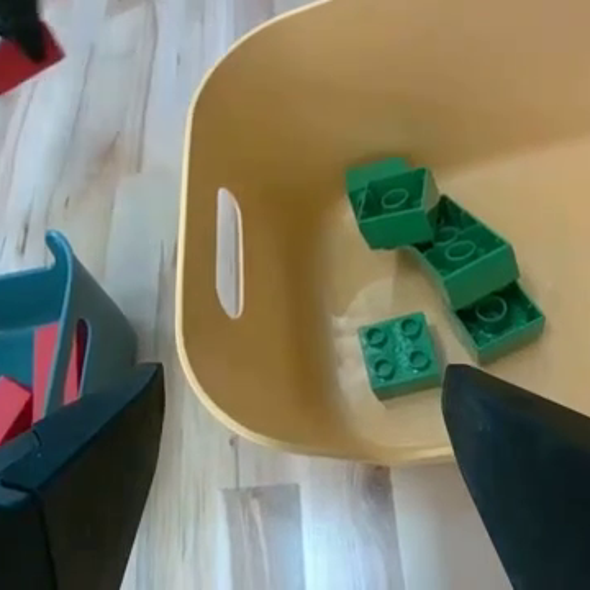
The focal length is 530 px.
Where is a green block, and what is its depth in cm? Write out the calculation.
Pixel: (402, 361)
Edges: (391, 320), (411, 393)
Size in the image = √((411 − 391)² + (393 − 320)²) = 76 px
Physical size ≈ 3.5 cm
Depth = focal length × physical size ÷ size in the image = 530 × 3.5 ÷ 76 = 24.4 cm
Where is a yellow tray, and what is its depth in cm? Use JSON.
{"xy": [579, 108], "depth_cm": 26.5}
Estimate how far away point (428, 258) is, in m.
0.250
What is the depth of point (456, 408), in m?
0.101
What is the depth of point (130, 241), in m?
0.370
